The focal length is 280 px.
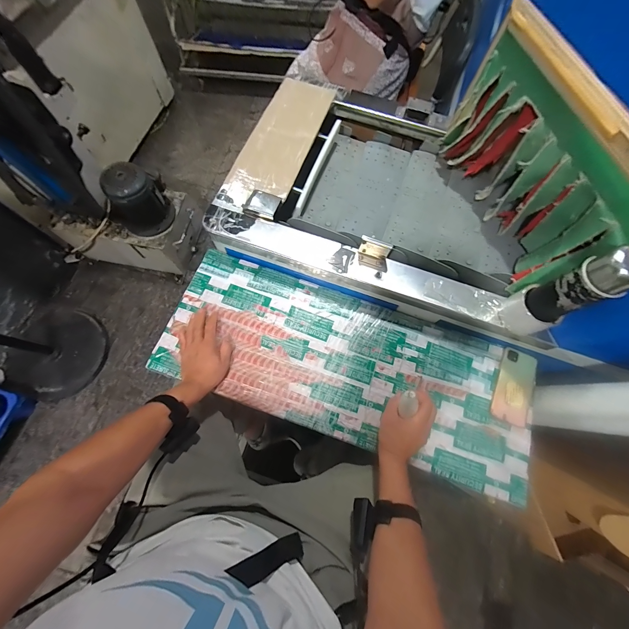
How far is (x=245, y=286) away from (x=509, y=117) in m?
0.690

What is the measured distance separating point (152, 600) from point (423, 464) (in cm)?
49.5

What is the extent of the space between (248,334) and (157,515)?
36.1 cm

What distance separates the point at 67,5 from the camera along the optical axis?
1147mm

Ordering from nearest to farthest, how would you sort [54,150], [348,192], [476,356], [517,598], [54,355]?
1. [476,356]
2. [348,192]
3. [54,150]
4. [517,598]
5. [54,355]

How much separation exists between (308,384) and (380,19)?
1.000m

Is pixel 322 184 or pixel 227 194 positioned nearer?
pixel 227 194

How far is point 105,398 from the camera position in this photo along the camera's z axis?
1273mm

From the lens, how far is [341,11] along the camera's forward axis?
2.835 feet

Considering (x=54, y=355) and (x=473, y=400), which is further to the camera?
(x=54, y=355)

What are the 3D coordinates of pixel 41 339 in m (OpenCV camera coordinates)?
(-1.269, 0.115, 1.307)

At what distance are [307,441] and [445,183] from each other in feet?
3.547

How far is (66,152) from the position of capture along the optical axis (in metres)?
0.986

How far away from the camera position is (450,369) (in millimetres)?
642

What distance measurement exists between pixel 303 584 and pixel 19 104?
1377 mm

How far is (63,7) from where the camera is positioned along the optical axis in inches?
45.00

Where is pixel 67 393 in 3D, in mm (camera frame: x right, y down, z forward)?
(-1109, 358, 1267)

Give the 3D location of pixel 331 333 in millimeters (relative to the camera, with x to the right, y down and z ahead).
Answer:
(40, 45, 662)

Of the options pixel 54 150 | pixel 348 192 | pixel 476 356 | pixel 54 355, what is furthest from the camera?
pixel 54 355

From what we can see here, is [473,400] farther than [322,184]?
No

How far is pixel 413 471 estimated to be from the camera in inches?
47.87

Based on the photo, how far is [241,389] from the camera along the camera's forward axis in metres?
0.617

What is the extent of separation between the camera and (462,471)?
57.9 centimetres
